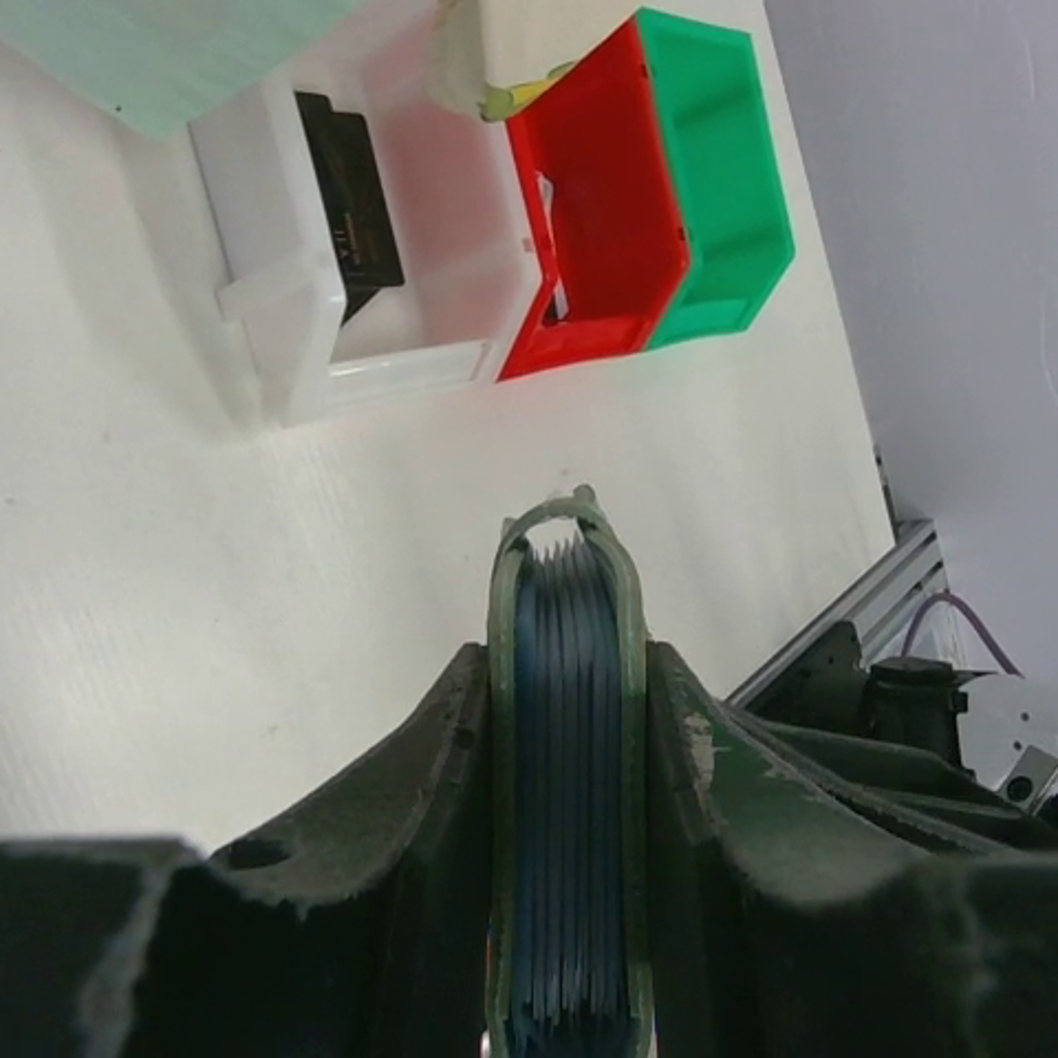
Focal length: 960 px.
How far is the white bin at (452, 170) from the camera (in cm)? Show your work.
True size ~ 13.1 cm
Edge pixels: (223, 242), (514, 171)
Apparent size = sqrt((514 - 223)**2 + (242 - 171)**2) = 300 px
Distance = focal length * true size / apparent size = 960 * 13.1 / 300 = 41.9 cm
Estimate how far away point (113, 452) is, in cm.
36.9
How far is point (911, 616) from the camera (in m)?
0.876
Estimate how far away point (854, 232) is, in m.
0.876
